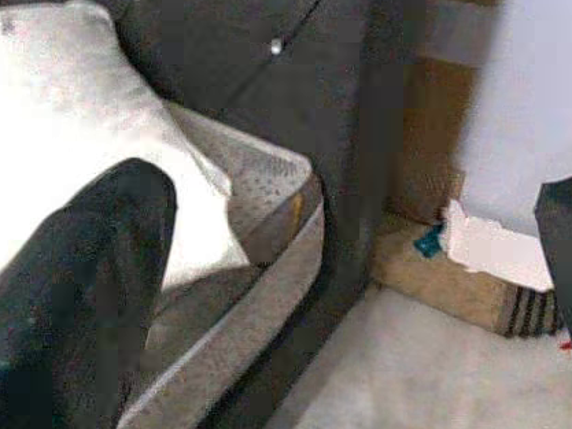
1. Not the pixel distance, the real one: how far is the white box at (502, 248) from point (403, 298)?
roughly 22.5 cm
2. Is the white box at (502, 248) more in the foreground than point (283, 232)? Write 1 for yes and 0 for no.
0
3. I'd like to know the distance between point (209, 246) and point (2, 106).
roughly 26.6 cm
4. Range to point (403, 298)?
roughly 113.5 cm
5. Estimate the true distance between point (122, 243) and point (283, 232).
roughly 63.9 cm
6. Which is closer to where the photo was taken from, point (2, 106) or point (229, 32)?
point (2, 106)
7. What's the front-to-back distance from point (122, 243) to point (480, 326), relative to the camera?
roughly 102.4 cm
